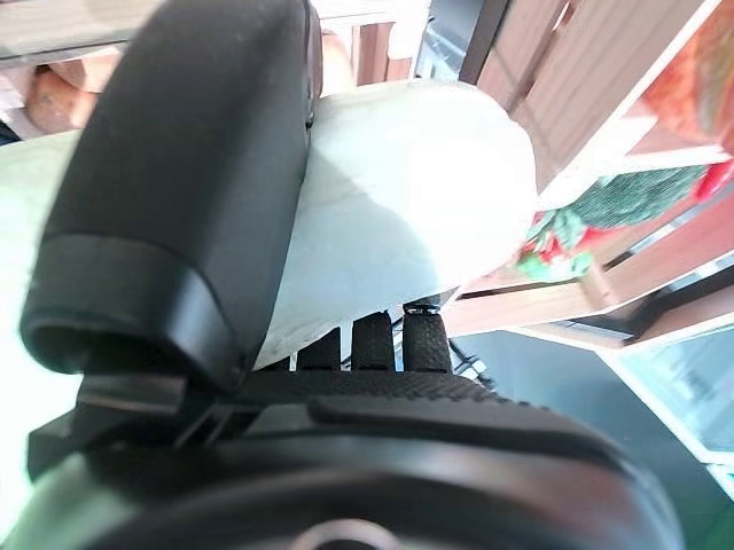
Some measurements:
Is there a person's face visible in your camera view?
No, no face is visible.
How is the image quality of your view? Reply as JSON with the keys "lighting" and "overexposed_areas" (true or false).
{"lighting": "bright", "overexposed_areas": true}
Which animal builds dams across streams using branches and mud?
The beaver
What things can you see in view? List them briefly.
Black gripper parts, a large pale rounded object, wooden slats, red and green items, orange items
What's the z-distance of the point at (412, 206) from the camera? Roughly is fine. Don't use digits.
Nine centimetres
